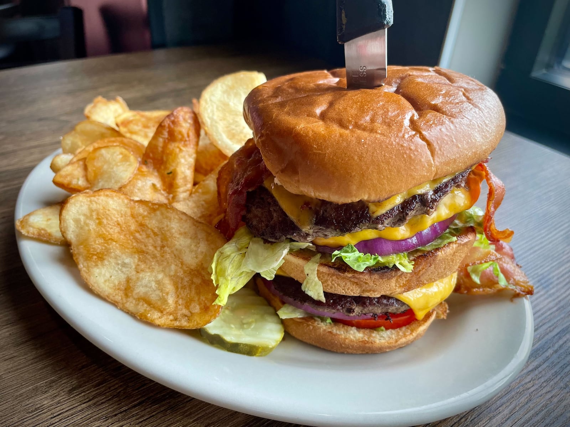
**Question:** i need the depth for the grilled burger patty at pixel (337, 213)
Report lengths in centimeters. Format: JSON
**Answer:** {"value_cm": 25.9}

**Question:** So how far away from us is the bottom bun in this picture (centimeters)? Format: JSON
**Answer:** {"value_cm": 28.9}

**Question:** Guess how far the fried potato slice at pixel (143, 257) is from the lens. Report lengths in centimeters. Format: JSON
**Answer:** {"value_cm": 29.1}

**Question:** Of the two, the spot at pixel (378, 273) and the spot at pixel (147, 168), which one is farther back? Format: JSON
**Answer:** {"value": "spot at pixel (147, 168)"}

**Question:** Please report the distance between the lens and the yellow melted cheese at pixel (411, 226). Report lengths in centimeters. Format: JSON
**Answer:** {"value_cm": 27.3}

**Question:** Is it more than 50cm from the camera to the burger? Format: JSON
**Answer:** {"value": false}

**Question:** how far away is the spot at pixel (546, 285) from the camera in this shot
Report lengths in centimeters. Format: JSON
**Answer:** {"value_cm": 33.0}

